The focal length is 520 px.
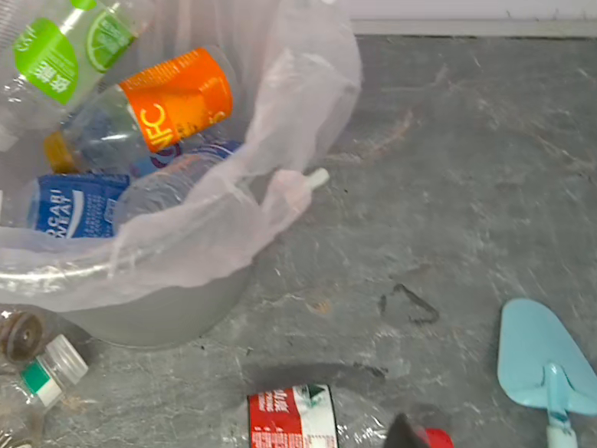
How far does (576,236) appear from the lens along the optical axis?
0.551 meters

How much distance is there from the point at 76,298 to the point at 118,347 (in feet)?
0.877

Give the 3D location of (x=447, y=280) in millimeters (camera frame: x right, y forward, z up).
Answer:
(124, 523, -44)

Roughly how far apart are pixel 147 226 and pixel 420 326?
34.2cm

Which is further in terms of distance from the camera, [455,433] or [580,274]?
[580,274]

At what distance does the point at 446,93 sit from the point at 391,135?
0.252 feet

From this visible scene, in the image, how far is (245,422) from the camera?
458 mm

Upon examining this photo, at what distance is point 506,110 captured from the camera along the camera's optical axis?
59.7 centimetres

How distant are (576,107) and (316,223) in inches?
11.38

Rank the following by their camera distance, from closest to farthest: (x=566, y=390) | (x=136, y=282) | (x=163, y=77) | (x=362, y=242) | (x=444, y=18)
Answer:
1. (x=136, y=282)
2. (x=163, y=77)
3. (x=566, y=390)
4. (x=362, y=242)
5. (x=444, y=18)

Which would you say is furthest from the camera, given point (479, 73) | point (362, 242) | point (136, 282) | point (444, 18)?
point (444, 18)

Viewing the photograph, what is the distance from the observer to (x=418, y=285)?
1.701 feet

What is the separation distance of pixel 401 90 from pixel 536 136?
0.133m

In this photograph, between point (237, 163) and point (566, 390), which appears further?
point (566, 390)

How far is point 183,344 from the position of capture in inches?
18.62

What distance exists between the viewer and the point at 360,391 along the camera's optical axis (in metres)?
0.479

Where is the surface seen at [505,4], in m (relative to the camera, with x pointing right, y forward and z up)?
(0.225, 0.650, 0.237)

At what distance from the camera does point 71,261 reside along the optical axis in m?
0.204

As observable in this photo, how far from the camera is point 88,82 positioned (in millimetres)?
340

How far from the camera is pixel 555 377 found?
1.551 feet

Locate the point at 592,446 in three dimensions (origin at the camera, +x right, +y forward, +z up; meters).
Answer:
(0.211, 0.484, -0.154)

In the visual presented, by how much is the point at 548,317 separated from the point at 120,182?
1.227ft
